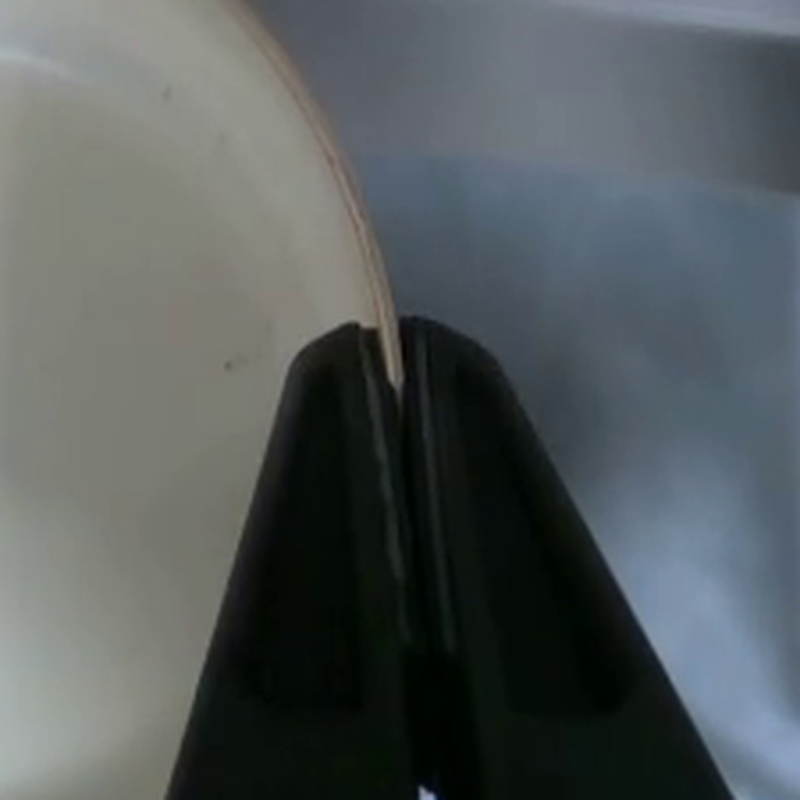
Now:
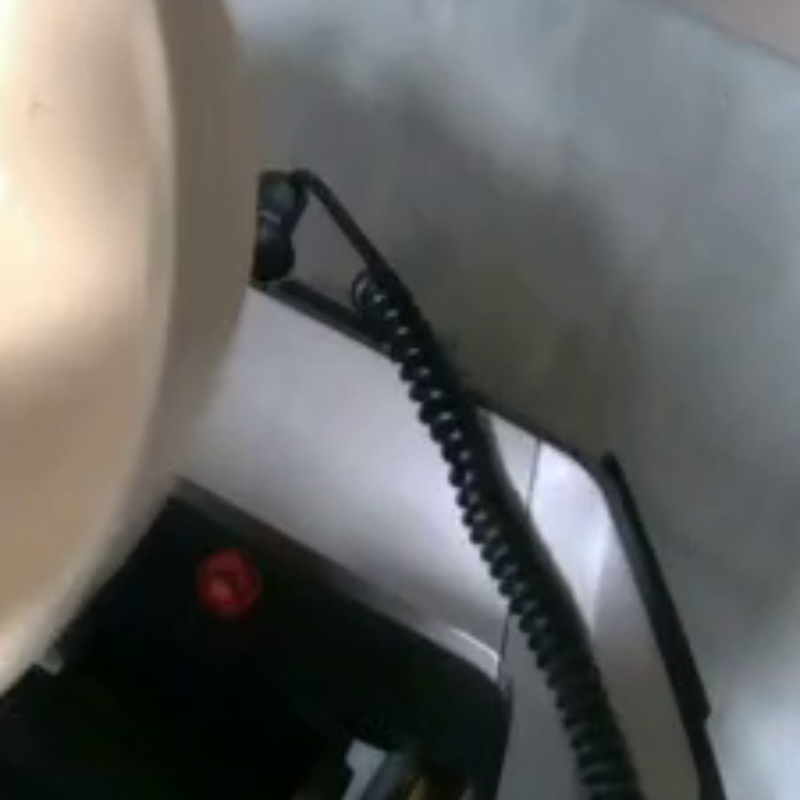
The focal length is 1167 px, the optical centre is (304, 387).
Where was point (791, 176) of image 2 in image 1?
[519, 233]
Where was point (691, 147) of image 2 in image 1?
[443, 235]
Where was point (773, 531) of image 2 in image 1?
[600, 496]
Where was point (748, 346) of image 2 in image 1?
[533, 365]
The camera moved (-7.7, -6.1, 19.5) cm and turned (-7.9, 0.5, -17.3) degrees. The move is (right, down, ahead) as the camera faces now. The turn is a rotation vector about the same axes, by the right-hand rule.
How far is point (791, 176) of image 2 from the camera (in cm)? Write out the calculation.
In image 1: (519, 233)
Lens distortion: small
With the camera's turn undone = (519, 233) rotated by (7.9, -0.5, 17.3) degrees = (575, 140)
Parallax in x = 575 - 791 = -216 px
Pixels from centre = 575 - 304 = 271 px
Depth = (focal length * move right - pixels from centre * move ahead) / parallax = (1167 * (-7.7) - 271 * 19.5) / (-216) = (-8985.9 - 5284.5) / (-216) = -14270.4 / (-216) = 66.1 cm
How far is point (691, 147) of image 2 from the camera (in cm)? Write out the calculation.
In image 1: (443, 235)
Lens distortion: small
With the camera's turn undone = (443, 235) rotated by (7.9, -0.5, 17.3) degrees = (501, 119)
Parallax in x = 501 - 691 = -190 px
Pixels from centre = 501 - 304 = 197 px
Depth = (focal length * move right - pixels from centre * move ahead) / parallax = (1167 * (-7.7) - 197 * 19.5) / (-190) = (-8985.9 - 3841.5) / (-190) = -12827.4 / (-190) = 67.5 cm
